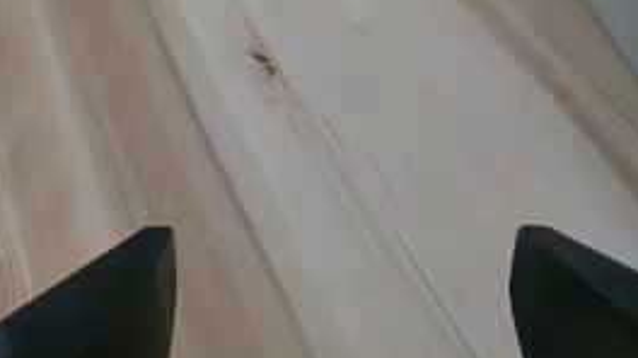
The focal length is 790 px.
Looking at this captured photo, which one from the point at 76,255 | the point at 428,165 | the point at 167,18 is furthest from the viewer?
the point at 167,18

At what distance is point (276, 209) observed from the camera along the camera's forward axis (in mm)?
196

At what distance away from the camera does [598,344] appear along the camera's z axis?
85 millimetres

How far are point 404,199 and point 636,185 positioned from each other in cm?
5.0

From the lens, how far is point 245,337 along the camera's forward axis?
0.183 meters

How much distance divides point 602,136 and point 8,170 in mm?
167

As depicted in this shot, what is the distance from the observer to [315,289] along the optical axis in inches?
7.21

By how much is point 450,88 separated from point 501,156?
23 mm

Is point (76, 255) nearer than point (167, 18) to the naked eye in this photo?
Yes

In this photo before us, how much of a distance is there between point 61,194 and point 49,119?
30mm

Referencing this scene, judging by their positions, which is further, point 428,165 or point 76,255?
point 76,255

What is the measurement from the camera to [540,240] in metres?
0.102

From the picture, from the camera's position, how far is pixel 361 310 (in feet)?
0.580

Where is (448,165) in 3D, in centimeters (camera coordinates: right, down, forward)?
(3.0, -0.3, 18.6)

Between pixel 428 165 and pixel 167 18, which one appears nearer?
pixel 428 165

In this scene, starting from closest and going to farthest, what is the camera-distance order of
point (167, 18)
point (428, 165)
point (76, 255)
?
point (428, 165)
point (76, 255)
point (167, 18)

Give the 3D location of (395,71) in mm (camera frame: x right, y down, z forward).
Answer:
(19, -28, 203)

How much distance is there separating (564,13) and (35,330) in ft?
0.518

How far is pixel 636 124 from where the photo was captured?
0.174 meters

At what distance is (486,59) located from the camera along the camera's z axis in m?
0.195

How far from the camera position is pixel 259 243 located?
0.635ft

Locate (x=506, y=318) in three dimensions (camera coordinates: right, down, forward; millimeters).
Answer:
(38, 28, 166)

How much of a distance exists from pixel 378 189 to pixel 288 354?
4.3cm
